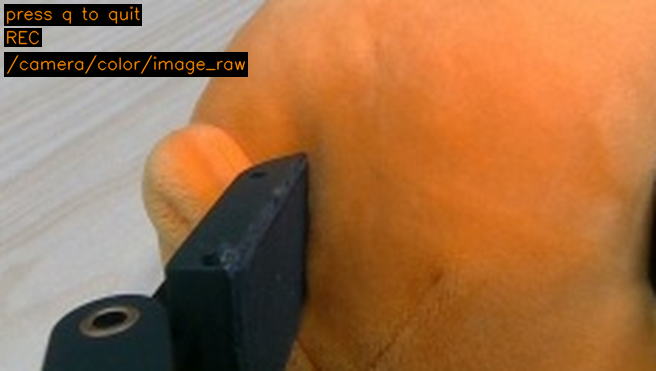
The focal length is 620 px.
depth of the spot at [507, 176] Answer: The camera is 7.9 centimeters from the spot at [507, 176].
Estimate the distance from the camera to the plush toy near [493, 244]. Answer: Depth: 7.9 centimeters.
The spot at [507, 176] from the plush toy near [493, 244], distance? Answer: Just about 0.9 centimeters.
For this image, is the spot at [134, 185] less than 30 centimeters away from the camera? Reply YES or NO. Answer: YES.
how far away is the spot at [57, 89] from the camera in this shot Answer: About 23.4 centimeters.
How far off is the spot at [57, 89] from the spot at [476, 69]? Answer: About 19.1 centimeters apart.
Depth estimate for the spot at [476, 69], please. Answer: Roughly 8.2 centimeters from the viewpoint.
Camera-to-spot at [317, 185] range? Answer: It's about 9.0 centimeters away.
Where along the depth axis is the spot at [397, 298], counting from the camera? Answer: Maybe 8.4 centimeters.
